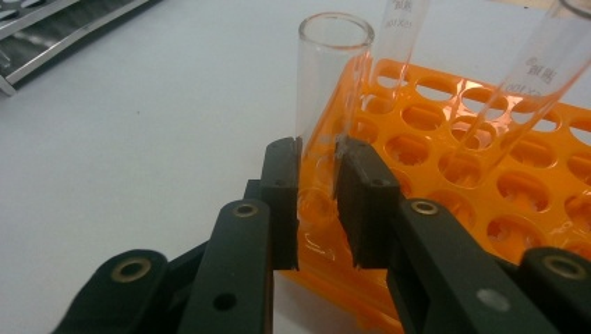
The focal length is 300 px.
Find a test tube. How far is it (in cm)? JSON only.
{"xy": [552, 61], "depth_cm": 7.5}
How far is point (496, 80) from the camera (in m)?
0.23
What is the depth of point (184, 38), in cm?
28.5
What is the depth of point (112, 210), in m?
0.17
